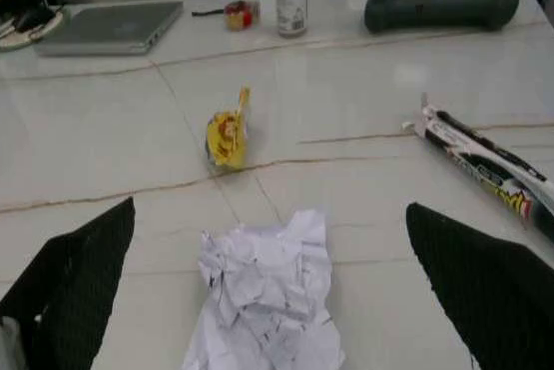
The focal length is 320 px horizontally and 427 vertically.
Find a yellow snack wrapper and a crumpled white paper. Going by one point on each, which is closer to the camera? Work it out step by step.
Yellow snack wrapper: pixel (228, 135), depth ~ 41.6 cm
Crumpled white paper: pixel (265, 303), depth ~ 23.4 cm
Depths: 23.4 < 41.6
Closer: crumpled white paper
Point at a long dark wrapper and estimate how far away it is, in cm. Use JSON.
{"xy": [484, 159], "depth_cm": 31.1}
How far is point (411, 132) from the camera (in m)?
0.388
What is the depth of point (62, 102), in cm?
59.4
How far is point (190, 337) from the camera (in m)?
0.285
